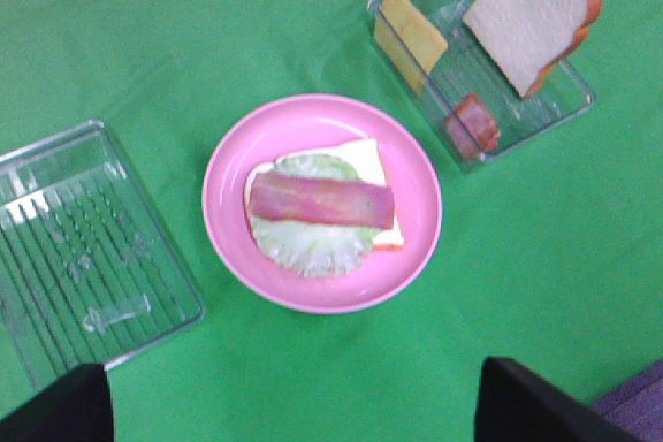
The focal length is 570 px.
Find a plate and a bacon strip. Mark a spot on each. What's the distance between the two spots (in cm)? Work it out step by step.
Plate: at (306, 121), depth ≈ 53.7 cm
Bacon strip: at (280, 196), depth ≈ 49.5 cm
Offset across the image ≈ 7.9 cm
Depth offset = 53.7 - 49.5 = 4.2 cm
Straight-line distance = √(offset across the image² + depth offset²) = √(7.9² + 4.2²) = 8.9 cm
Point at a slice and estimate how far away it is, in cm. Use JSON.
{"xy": [526, 35], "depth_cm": 53.9}
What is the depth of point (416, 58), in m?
0.533
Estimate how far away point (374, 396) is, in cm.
48.3
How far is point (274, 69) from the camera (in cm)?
56.9
